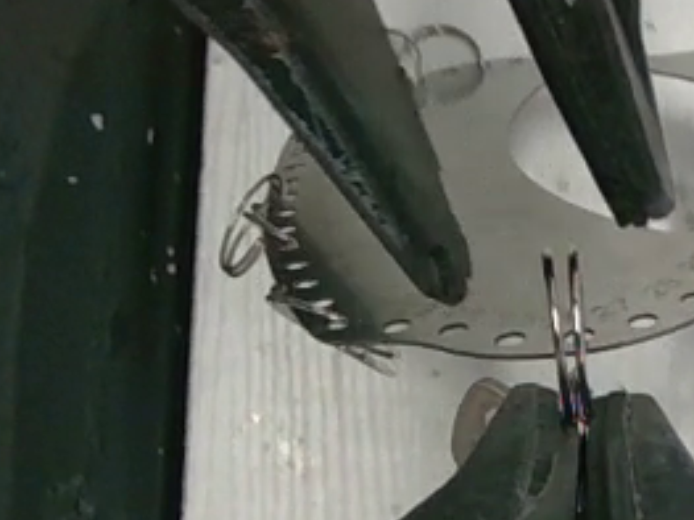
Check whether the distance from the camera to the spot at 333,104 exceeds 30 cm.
Nope.
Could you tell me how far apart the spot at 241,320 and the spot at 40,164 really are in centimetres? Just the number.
6.8
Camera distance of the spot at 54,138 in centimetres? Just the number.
32.5
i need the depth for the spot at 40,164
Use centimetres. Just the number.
32.4
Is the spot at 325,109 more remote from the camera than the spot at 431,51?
Nope.
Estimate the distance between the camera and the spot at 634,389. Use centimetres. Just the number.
28.1
